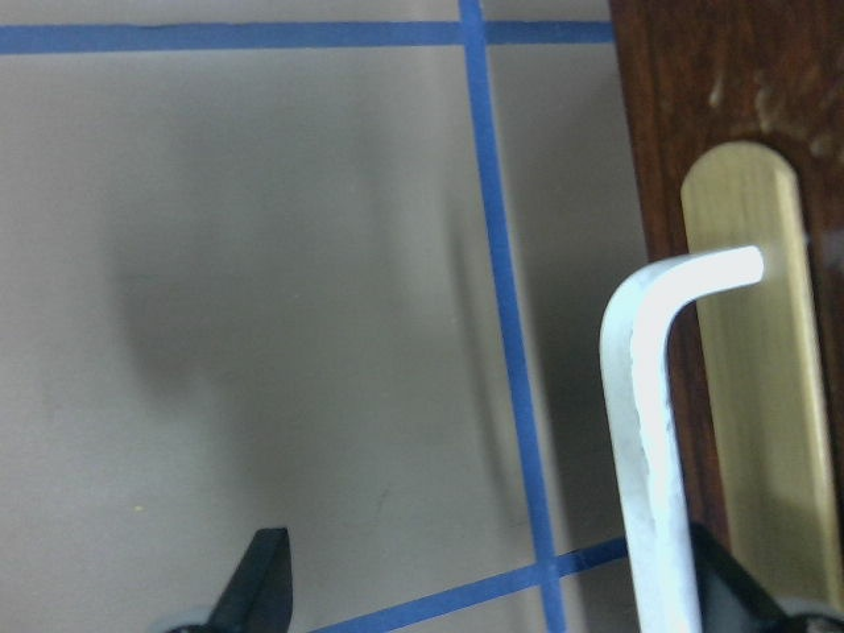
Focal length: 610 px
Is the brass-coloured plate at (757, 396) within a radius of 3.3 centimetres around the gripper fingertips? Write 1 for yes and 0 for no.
0
